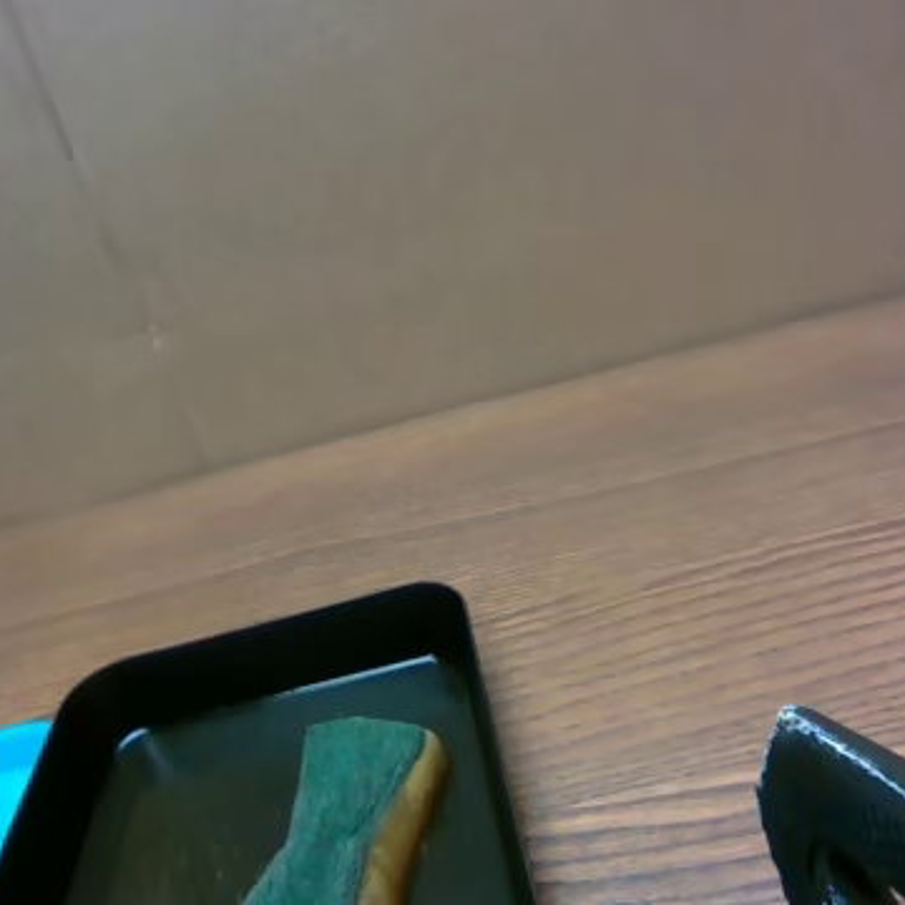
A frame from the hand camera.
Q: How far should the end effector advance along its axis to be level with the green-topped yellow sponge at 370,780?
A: Roughly 144mm.
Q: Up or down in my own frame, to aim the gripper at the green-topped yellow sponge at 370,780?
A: Down.
